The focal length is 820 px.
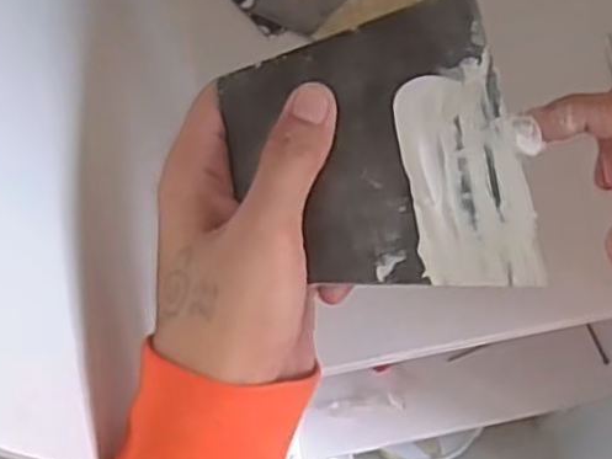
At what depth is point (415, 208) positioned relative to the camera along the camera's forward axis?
0.275m

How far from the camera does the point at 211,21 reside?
0.633 m

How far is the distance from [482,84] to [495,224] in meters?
0.050

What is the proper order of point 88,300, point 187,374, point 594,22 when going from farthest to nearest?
1. point 594,22
2. point 88,300
3. point 187,374

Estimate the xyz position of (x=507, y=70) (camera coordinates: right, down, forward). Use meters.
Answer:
(0.153, -0.120, 0.605)

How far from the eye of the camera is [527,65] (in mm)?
606

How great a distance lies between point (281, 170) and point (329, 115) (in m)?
0.033

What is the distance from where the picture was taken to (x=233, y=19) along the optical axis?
63.4cm

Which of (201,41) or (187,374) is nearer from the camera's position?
(187,374)

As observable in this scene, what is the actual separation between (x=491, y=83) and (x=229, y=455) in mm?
149

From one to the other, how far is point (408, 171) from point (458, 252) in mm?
32

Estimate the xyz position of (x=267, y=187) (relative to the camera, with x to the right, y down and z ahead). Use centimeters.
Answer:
(-1.2, -1.4, 26.2)

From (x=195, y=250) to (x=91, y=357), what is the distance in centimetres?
5.0

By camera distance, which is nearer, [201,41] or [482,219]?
[482,219]

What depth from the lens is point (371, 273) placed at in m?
0.275

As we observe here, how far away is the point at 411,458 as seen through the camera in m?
1.198

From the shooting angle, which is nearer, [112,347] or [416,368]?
[112,347]

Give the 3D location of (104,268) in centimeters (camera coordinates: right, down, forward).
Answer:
(-7.1, 1.3, 30.4)

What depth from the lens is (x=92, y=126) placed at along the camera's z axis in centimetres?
32.6

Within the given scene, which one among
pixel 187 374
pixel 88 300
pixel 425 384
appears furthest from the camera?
pixel 425 384

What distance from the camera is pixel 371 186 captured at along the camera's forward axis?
0.281 metres

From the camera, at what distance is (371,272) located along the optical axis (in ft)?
0.901

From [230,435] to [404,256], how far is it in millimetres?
78
